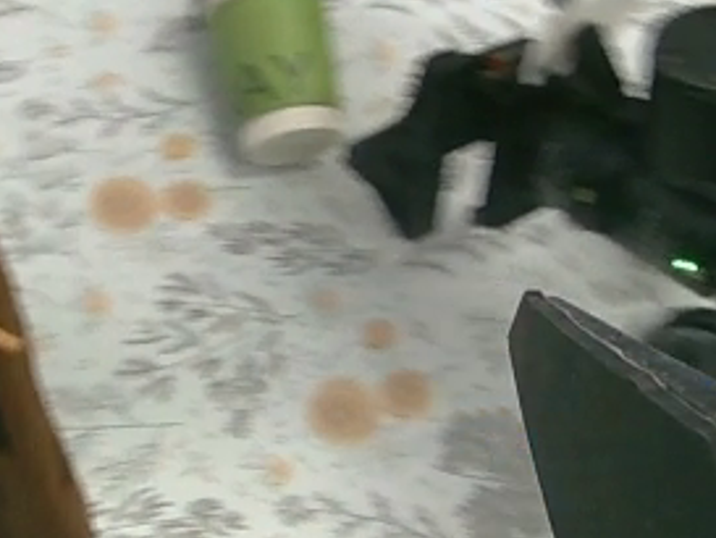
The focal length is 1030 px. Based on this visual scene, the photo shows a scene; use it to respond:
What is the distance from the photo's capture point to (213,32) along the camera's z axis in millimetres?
638

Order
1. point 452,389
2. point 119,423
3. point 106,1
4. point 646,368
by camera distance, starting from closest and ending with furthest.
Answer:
point 646,368 < point 119,423 < point 452,389 < point 106,1

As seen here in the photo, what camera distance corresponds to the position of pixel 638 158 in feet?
1.513

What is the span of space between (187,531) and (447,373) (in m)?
0.182

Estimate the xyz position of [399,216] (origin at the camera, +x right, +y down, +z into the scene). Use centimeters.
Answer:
(2.0, -2.7, 53.3)

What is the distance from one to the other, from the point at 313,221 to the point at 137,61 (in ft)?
0.526

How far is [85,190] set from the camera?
62.2 centimetres

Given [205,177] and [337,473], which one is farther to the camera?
[205,177]

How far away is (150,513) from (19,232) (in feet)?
0.600

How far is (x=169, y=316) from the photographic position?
60.3 centimetres

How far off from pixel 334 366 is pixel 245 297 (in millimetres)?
67

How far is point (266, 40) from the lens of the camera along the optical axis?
0.613 m

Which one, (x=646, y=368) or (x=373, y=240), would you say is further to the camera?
(x=373, y=240)

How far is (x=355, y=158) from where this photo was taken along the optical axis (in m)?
0.560

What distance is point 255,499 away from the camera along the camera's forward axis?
57.5cm

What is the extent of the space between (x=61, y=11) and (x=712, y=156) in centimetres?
44.2

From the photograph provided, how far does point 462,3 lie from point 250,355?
321 mm

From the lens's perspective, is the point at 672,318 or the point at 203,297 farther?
the point at 672,318

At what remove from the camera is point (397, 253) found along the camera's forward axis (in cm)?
66.0

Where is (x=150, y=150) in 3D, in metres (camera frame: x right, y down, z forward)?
(-0.132, -0.075, 0.644)

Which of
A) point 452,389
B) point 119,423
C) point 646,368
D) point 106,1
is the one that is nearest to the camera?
point 646,368

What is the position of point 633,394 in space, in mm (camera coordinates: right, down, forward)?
(28, 13, 113)

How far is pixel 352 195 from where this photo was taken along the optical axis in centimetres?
66.9
